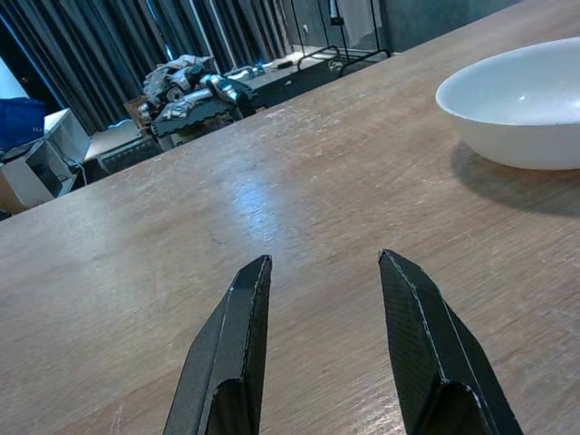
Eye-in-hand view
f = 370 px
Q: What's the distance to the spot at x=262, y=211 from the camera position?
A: about 12.0 inches
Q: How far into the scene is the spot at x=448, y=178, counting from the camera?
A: about 10.5 inches
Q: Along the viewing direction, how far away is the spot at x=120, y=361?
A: about 8.4 inches
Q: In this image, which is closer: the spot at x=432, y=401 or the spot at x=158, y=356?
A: the spot at x=432, y=401
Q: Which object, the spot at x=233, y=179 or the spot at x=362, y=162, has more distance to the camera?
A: the spot at x=233, y=179
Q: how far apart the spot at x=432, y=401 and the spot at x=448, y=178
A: about 8.9 inches
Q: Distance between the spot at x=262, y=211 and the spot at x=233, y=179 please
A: about 3.4 inches
